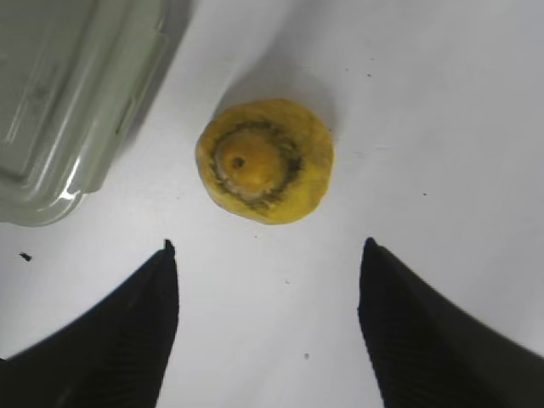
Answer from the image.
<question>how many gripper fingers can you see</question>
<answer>Two fingers</answer>
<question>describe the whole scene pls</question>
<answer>A view down onto a pale, speckled surface with a yellow, roundish object that has a darker ring and a raised orange-brown centre. Part of a greenish-grey plastic container shows at the upper left. Two dark, blurry gripper fingers come in from the bottom edge.</answer>
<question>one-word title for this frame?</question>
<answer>Tabletop</answer>
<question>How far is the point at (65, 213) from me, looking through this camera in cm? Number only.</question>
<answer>19.8</answer>
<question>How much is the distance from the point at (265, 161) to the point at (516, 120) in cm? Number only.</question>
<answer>18.1</answer>
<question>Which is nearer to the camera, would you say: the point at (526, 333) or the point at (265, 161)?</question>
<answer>point at (265, 161)</answer>
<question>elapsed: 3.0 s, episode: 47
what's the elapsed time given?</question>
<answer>The elapsed time is 3.0 s.</answer>
